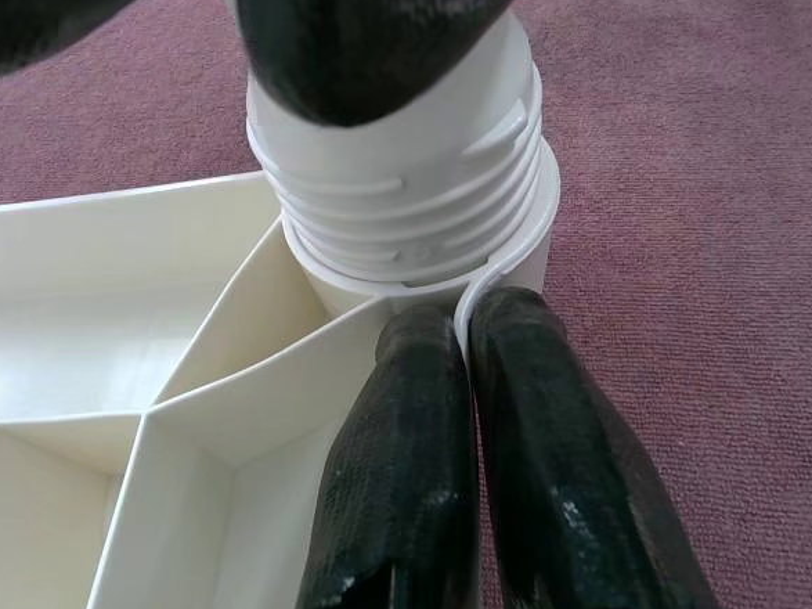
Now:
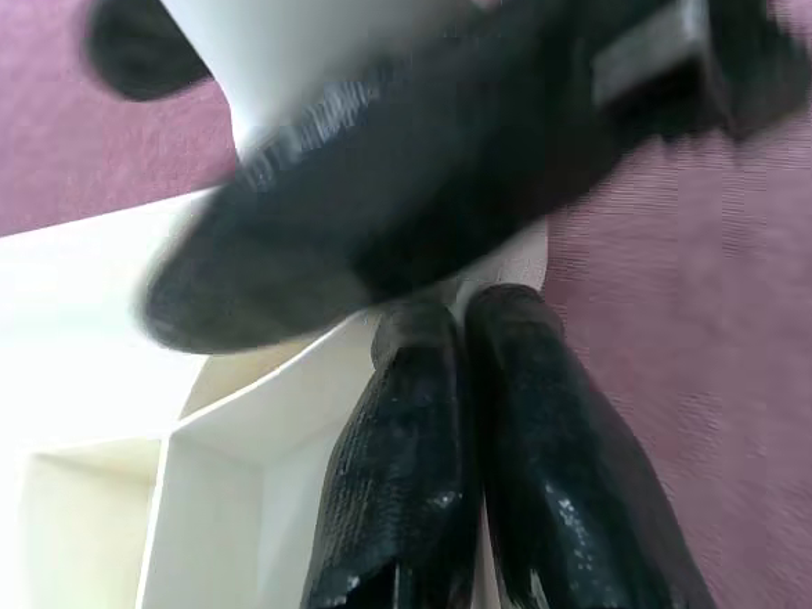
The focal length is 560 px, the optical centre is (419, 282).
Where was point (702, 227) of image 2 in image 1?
hidden
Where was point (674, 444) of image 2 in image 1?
hidden
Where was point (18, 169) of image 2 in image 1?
out of view
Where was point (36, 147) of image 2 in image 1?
out of view
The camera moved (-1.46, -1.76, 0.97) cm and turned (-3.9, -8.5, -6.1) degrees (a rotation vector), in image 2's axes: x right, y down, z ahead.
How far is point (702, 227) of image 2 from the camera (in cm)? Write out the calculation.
Same point in image 1: hidden, so can't triangulate
Depth ≈ 17.2 cm
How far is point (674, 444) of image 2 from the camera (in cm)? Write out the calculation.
Same point in image 1: hidden, so can't triangulate
Depth ≈ 14.4 cm
